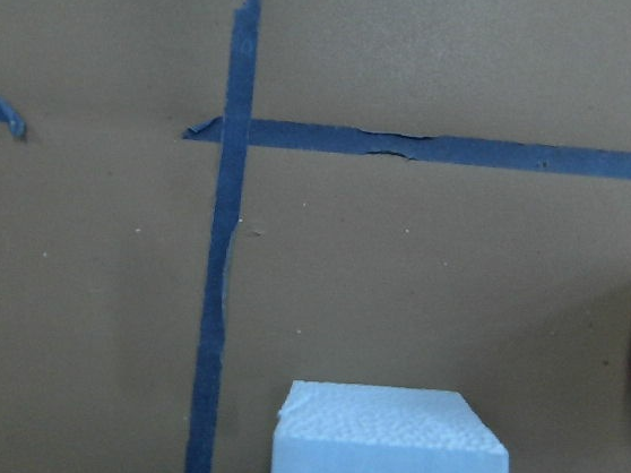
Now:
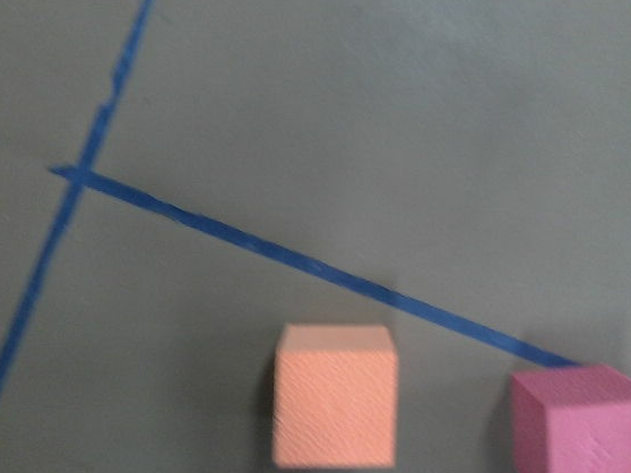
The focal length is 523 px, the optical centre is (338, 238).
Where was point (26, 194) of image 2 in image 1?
[159, 184]
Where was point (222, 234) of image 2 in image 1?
[489, 157]
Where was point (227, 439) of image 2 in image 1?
out of view
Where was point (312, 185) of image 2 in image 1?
[610, 34]
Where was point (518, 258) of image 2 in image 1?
out of view
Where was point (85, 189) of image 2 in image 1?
[250, 149]
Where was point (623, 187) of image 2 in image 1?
out of view
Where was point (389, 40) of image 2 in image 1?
out of view
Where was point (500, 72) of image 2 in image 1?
out of view
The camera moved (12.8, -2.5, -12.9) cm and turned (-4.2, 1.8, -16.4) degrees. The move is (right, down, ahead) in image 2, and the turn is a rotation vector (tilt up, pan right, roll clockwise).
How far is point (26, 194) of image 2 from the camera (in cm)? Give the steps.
Same point in image 1: (159, 184)
Lens distortion: small
Without the rotation = (159, 184) rotated by (4.2, -1.8, 16.4) degrees = (167, 92)
Disparity in x = 167 − 26 = 141 px
Pixels from centre = 167 − 338 = -171 px
Depth = (focal length × move right − pixels from centre × move ahead) / disparity = (523 × 12.8 − (-171) × (-12.9)) / 141 = (6694.4 − 2205.9) / 141 = 4488.5 / 141 = 31.8 cm
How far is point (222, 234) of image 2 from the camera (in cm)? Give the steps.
Same point in image 1: (489, 157)
Lens distortion: small
Without the rotation = (489, 157) rotated by (4.2, -1.8, 16.4) degrees = (495, 163)
Disparity in x = 495 − 222 = 273 px
Pixels from centre = 495 − 338 = 157 px
Depth = (focal length × move right − pixels from centre × move ahead) / disparity = (523 × 12.8 − 157 × (-12.9)) / 273 = (6694.4 − (-2025.3)) / 273 = 8719.7 / 273 = 31.9 cm
